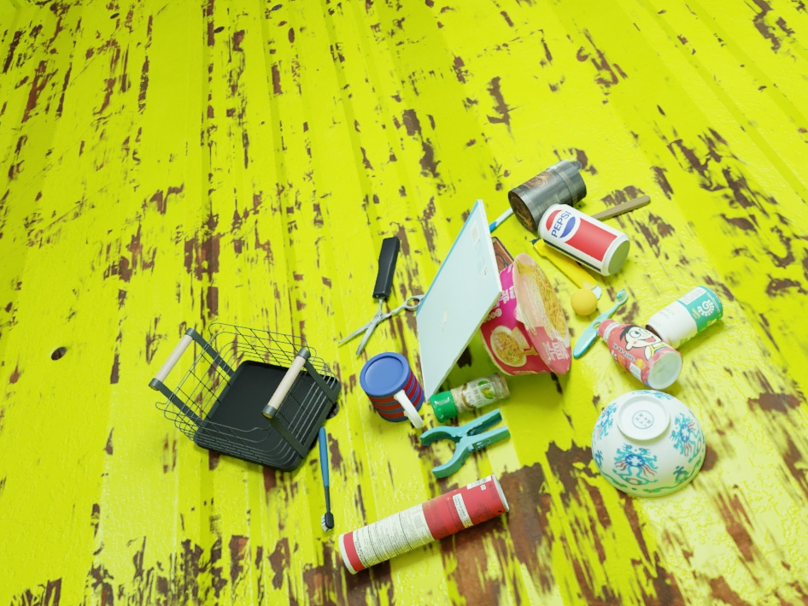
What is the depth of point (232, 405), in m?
1.100
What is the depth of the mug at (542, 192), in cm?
131.7
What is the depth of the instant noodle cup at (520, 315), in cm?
110.4
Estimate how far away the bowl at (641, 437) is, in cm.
99.0
